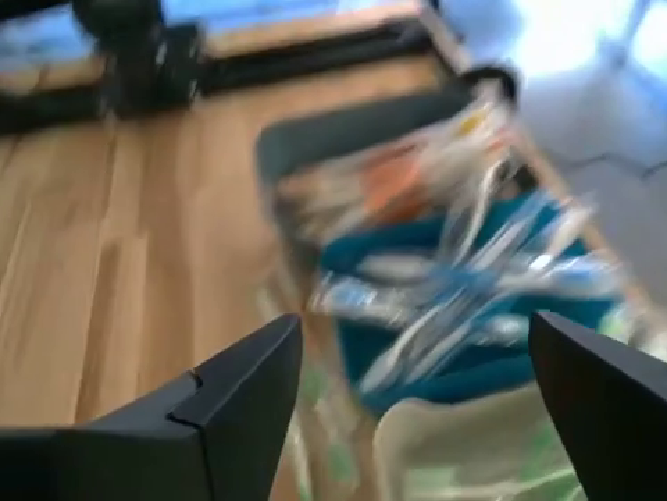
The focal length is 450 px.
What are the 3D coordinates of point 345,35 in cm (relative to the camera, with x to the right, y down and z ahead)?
(1.8, -30.1, 62.8)

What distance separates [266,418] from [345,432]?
24.5cm

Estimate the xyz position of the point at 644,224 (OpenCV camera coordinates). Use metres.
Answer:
(1.037, -0.086, 1.390)

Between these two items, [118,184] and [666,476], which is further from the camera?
[118,184]

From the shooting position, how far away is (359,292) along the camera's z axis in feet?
0.970

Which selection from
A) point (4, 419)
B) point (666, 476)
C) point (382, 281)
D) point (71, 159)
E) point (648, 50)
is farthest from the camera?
point (648, 50)

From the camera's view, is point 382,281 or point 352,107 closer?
point 382,281

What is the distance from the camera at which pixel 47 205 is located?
0.508 m

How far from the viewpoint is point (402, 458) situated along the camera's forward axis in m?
0.247

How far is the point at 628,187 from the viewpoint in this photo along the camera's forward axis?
59.03 inches

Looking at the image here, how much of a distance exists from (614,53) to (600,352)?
2.529 m

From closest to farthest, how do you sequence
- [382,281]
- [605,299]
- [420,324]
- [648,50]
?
[605,299]
[420,324]
[382,281]
[648,50]

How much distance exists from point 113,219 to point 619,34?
101.29 inches

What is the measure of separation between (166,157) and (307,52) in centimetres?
24.3

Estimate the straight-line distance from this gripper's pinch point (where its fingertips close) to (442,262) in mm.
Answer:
215

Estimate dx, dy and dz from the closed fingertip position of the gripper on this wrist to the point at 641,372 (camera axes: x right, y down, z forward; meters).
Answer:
(0.027, 0.001, -0.041)

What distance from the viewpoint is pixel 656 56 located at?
196.0 cm

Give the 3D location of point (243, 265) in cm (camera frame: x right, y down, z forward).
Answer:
(-8.0, 1.3, 41.8)

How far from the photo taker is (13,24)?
2.542 feet

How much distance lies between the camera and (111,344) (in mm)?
386

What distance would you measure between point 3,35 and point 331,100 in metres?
0.590

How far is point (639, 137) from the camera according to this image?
164.2 centimetres

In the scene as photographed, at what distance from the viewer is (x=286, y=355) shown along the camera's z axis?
0.305 feet

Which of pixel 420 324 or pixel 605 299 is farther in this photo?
pixel 420 324

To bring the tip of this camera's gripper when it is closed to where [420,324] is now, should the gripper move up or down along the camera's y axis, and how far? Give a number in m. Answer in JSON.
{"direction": "down", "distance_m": 0.031}

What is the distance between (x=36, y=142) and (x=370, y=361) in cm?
52.0

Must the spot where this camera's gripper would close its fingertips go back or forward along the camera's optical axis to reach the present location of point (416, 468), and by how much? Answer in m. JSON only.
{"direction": "forward", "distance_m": 0.140}
